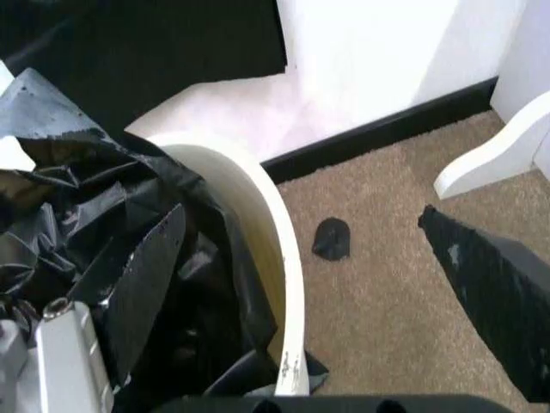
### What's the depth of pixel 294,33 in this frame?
379 mm

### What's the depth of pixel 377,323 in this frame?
402 mm

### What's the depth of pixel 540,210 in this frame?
403 mm

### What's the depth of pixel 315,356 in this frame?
406 mm

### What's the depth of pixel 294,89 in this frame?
434 mm

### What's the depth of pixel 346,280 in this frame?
442 mm

